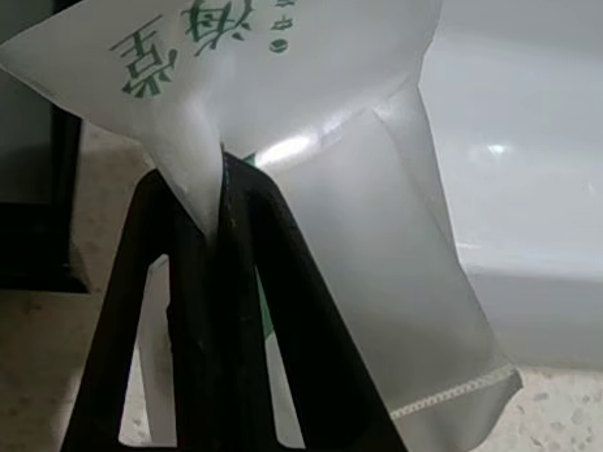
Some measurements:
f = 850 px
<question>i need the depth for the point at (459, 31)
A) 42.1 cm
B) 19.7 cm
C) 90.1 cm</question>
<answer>A) 42.1 cm</answer>
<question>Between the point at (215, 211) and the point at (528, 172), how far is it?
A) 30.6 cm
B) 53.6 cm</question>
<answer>A) 30.6 cm</answer>
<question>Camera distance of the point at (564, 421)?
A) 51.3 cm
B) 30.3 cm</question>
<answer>B) 30.3 cm</answer>
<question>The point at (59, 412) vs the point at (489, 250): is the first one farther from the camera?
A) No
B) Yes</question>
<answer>A) No</answer>
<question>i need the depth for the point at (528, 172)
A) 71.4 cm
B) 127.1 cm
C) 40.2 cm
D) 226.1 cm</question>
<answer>C) 40.2 cm</answer>
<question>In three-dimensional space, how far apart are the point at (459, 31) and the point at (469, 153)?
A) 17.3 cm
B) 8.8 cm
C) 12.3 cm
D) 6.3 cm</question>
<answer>D) 6.3 cm</answer>
